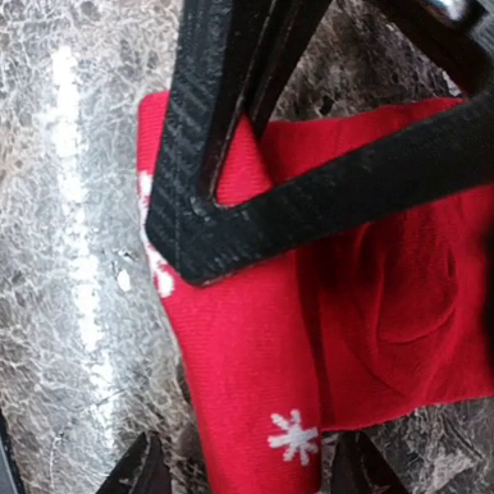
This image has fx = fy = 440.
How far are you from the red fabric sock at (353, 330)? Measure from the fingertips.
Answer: 1.5 in
